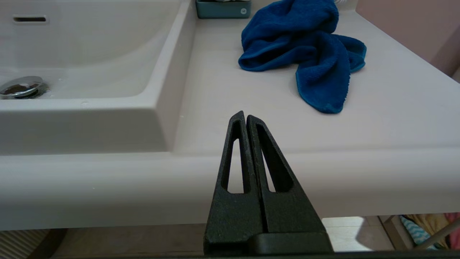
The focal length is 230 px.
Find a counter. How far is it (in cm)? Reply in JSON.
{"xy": [251, 90], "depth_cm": 31.1}
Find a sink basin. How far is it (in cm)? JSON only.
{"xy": [93, 50], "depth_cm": 45.4}
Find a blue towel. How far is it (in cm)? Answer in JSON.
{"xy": [305, 46], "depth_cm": 33.4}
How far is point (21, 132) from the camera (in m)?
0.202
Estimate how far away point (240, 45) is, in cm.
41.0
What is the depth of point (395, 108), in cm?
27.8
